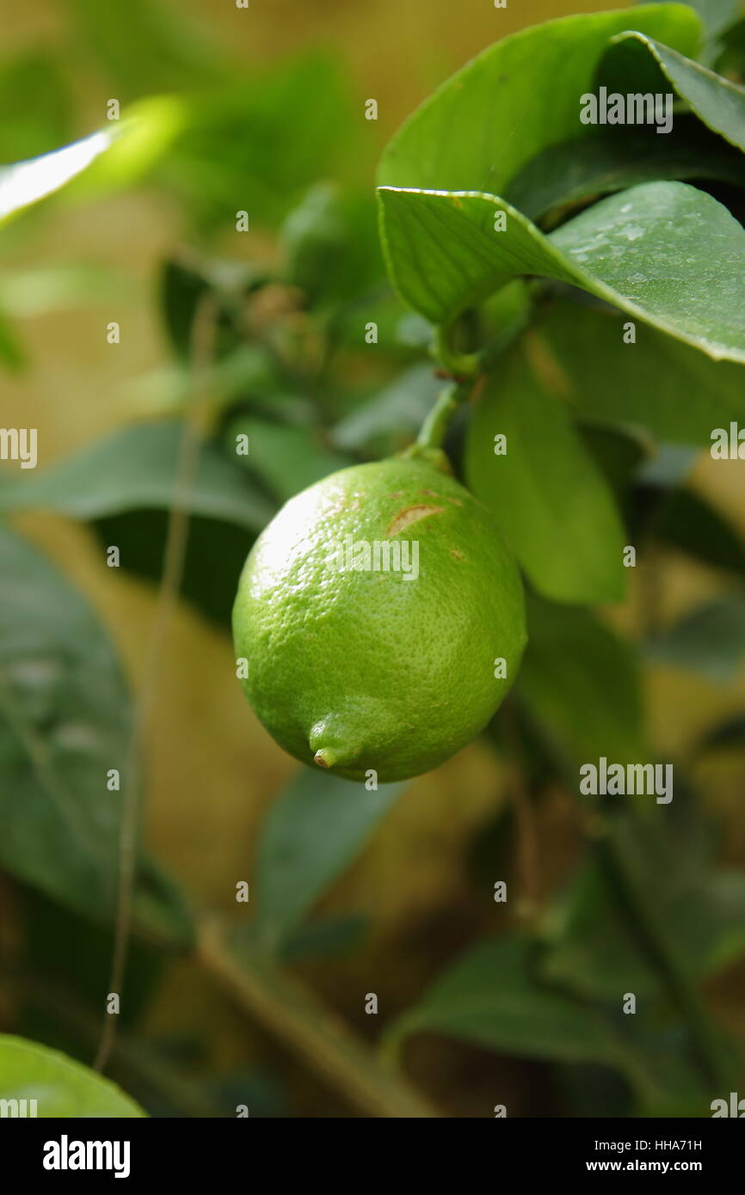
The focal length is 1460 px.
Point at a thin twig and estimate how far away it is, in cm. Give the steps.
Position in the image: (153, 656)
Edge pixels: (100, 1069), (207, 291)
Apparent size = √((207 - 100)² + (1069 - 291)²) = 785 px
Actual size ≈ 18.1 cm
Distance = focal length × actual size / apparent size = 1460 × 18.1 / 785 = 33.7 cm
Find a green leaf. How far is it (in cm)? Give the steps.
Position in the image: (545, 487)
Edge pixels: (493, 373), (595, 600)
Apparent size = √((595 - 493)² + (600 - 373)²) = 249 px
Actual size ≈ 5.1 cm
Distance = focal length × actual size / apparent size = 1460 × 5.1 / 249 = 29.9 cm
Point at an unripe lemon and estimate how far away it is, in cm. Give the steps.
Position in the image: (379, 619)
Edge pixels: (346, 775), (415, 456)
Apparent size = √((415 - 346)² + (775 - 456)²) = 326 px
Actual size ≈ 5.5 cm
Distance = focal length × actual size / apparent size = 1460 × 5.5 / 326 = 24.6 cm
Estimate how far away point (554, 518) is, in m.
0.30
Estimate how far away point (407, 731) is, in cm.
24.4
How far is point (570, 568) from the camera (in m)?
0.30
